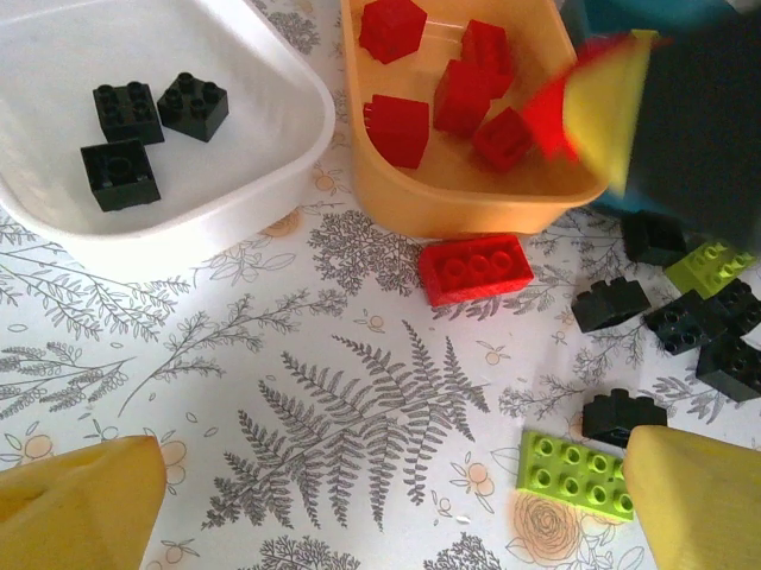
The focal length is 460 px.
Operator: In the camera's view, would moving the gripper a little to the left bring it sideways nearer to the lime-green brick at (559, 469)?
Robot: no
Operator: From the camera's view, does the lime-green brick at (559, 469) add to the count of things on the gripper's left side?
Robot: no
